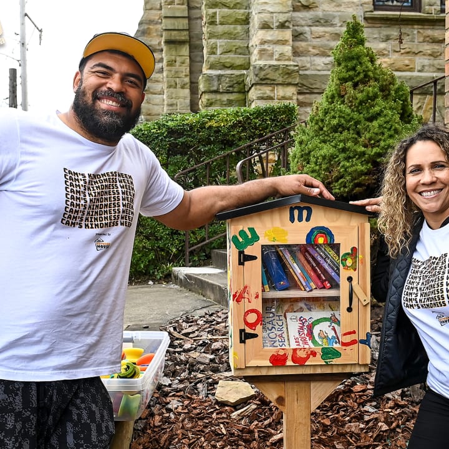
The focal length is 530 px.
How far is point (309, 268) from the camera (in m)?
2.36
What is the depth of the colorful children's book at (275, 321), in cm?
232.6
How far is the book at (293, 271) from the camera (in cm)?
235.7
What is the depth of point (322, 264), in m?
2.34
